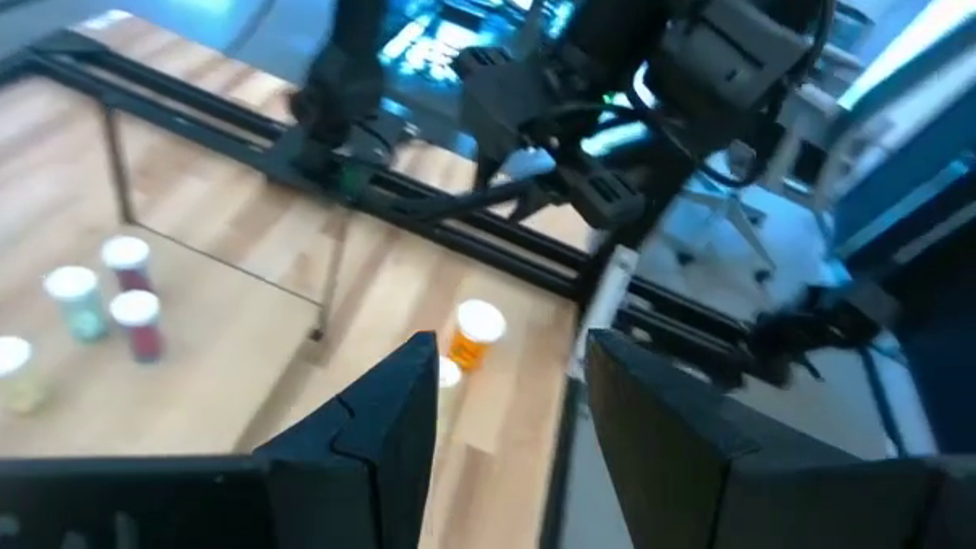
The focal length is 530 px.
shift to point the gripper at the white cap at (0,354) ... Left 29 cm / down 11 cm
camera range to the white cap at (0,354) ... 32 cm
